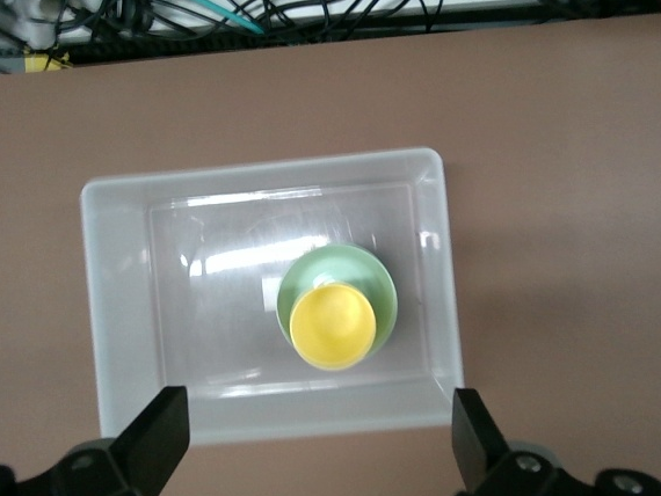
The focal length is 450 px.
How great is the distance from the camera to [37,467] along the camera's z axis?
501 millimetres

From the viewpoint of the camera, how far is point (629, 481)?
0.093 m

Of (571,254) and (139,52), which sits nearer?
(571,254)

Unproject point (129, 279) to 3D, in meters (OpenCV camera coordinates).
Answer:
(-0.203, 0.032, 0.462)

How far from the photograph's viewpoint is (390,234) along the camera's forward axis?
1.588ft

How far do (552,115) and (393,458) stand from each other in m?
0.411

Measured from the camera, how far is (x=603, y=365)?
18.50 inches

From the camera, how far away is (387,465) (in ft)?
1.586

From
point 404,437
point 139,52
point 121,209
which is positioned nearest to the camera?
point 121,209

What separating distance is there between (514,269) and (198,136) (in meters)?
0.373

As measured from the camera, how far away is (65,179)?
0.505 m

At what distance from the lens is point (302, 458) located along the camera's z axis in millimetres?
488

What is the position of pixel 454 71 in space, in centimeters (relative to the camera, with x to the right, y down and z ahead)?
(13.5, -19.3, 48.3)

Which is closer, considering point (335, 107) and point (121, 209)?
point (121, 209)

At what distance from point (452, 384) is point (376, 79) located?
0.325m

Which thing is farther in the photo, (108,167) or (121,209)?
(108,167)

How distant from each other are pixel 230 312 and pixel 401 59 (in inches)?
13.12

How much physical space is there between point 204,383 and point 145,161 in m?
0.251

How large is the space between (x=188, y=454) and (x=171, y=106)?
0.383 metres

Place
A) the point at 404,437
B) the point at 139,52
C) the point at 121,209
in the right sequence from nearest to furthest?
the point at 121,209 < the point at 404,437 < the point at 139,52

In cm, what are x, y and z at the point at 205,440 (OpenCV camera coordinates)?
(-11.2, 17.4, 40.8)

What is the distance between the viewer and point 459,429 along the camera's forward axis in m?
0.140

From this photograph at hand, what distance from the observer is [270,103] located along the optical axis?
0.494 m
